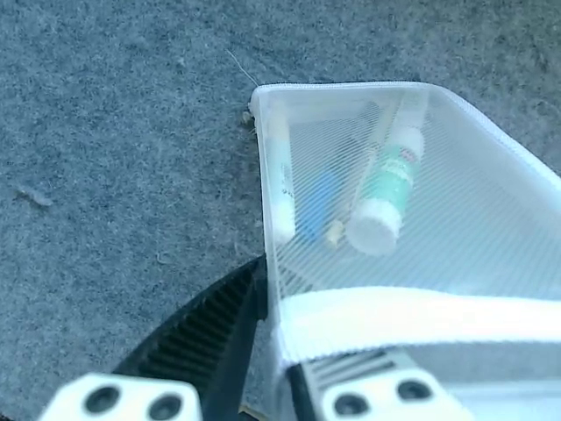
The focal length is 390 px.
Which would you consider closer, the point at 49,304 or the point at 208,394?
the point at 208,394

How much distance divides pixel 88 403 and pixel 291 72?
0.228m

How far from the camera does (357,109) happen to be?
249 millimetres

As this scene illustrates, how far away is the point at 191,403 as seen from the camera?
71 mm

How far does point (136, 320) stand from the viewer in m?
0.275

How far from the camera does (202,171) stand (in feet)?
0.866

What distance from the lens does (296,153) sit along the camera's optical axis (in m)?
0.224

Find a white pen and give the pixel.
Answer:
(280, 175)

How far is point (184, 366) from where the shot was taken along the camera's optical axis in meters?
0.085

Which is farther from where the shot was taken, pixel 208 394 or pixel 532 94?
pixel 532 94

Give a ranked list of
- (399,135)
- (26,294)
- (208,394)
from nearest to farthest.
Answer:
(208,394), (399,135), (26,294)

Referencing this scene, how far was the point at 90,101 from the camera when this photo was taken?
0.261m

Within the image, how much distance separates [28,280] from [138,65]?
16.4cm

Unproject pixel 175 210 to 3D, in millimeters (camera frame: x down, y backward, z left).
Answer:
(-1, -267, 71)

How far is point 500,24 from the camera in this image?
253 mm

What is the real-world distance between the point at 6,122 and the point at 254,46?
0.171 m

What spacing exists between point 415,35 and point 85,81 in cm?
21.5

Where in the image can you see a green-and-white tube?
[386,188]

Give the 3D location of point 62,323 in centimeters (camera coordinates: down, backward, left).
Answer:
(7.7, -27.5, 15.1)
